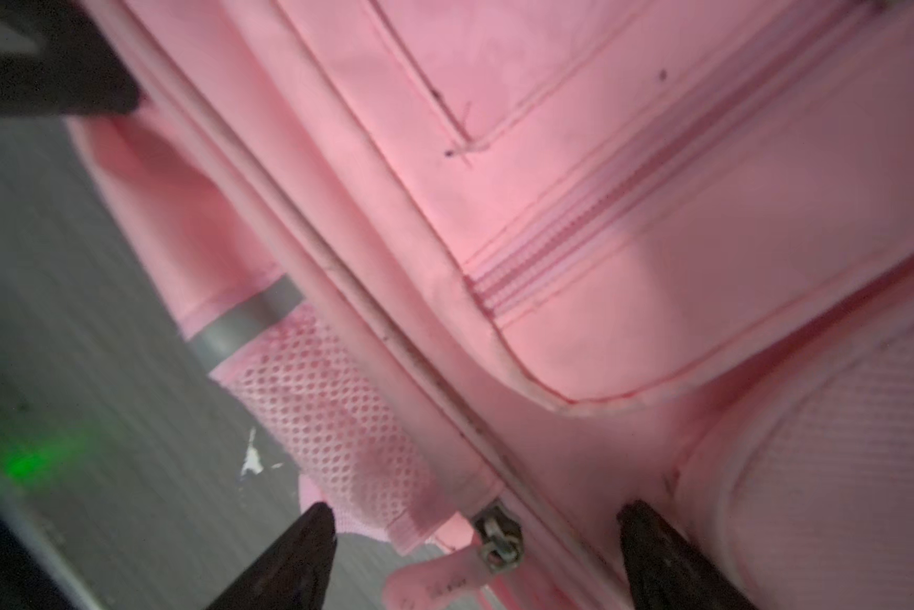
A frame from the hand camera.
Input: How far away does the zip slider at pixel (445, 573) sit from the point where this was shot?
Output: Approx. 3.5 in.
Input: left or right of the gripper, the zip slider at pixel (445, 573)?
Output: Left.
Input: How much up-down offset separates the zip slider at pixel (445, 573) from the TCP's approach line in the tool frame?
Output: 0.3 in down.
